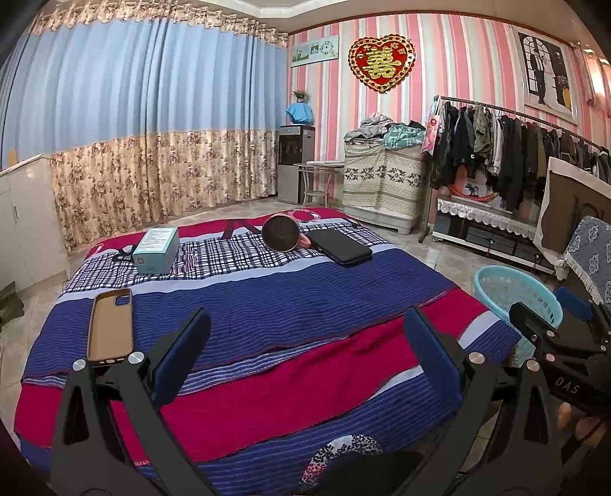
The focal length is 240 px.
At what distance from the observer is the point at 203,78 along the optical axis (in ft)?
6.430

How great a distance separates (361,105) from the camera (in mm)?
2377

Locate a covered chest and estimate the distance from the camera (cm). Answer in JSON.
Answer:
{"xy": [382, 183], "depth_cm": 206.4}

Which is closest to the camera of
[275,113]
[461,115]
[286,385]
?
[286,385]

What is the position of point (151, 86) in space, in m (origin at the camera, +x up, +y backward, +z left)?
(1.536, -1.557, 1.507)

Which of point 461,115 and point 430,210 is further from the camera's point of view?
point 430,210

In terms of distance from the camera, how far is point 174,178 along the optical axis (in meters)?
2.164

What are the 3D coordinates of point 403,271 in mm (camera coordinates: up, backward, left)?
(-54, -418, -184)

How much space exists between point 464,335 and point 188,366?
0.338 meters

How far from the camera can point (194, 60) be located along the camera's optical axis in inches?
69.73

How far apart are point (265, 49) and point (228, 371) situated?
3524 mm

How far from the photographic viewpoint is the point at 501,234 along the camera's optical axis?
1.545 m

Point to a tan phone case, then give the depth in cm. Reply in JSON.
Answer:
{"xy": [111, 324], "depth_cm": 23.4}

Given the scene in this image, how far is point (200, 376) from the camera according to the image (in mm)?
202

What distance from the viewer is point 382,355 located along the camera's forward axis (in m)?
0.241

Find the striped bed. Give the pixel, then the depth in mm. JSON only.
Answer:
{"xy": [267, 305], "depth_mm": 323}

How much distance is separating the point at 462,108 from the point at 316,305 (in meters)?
2.129

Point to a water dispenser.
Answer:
(296, 164)

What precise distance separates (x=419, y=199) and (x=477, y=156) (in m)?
0.709

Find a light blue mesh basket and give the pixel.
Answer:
(516, 292)

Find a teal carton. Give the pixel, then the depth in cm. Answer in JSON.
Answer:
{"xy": [155, 250], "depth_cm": 36.4}

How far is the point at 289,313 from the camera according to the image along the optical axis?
30.8 centimetres

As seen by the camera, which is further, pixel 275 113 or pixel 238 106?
pixel 275 113
